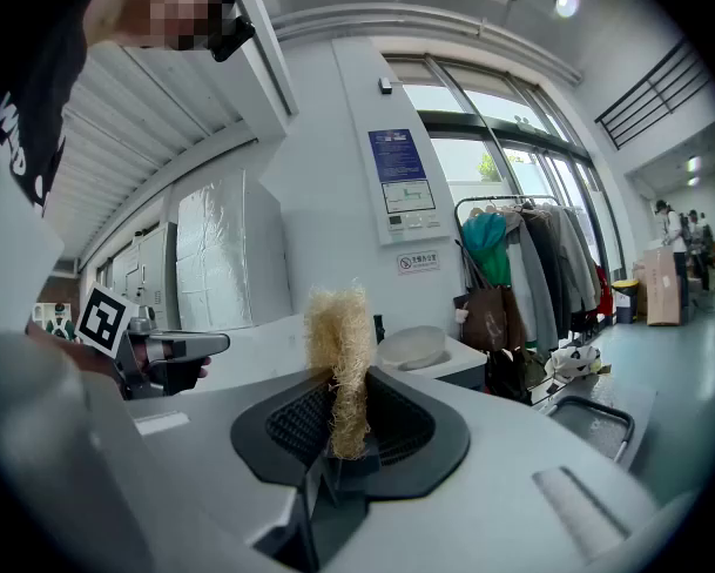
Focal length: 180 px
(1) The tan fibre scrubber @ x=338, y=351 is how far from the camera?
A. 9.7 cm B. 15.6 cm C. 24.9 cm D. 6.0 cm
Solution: A.
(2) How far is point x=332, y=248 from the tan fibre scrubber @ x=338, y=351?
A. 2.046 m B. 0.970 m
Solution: B.
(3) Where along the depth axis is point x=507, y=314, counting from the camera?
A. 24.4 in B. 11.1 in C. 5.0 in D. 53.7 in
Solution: A.
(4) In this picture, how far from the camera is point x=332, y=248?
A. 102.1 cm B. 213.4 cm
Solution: A.
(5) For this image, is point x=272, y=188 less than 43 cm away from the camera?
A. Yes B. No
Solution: B.
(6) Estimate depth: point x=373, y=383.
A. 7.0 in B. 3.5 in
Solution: B.
